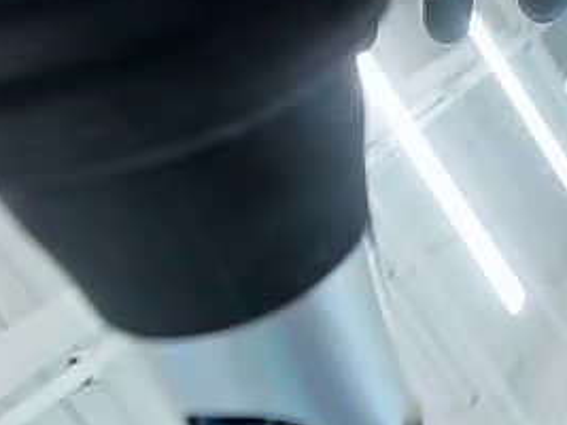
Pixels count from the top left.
The z-distance from the camera to the point at (289, 362) is 2.9 in.
The z-distance from the camera to the point at (153, 94) is 2.1 in.
The z-distance from the camera to the point at (200, 307) is 2.6 in.
The z-distance from the camera to the point at (277, 122) is 2.5 in.
The z-distance from the camera to the point at (347, 164) is 2.8 in.
The z-distance from the camera to the point at (156, 253) is 2.5 in.
Measured in 3D, the distance from the point at (289, 362) to the point at (156, 253) is 0.8 in.
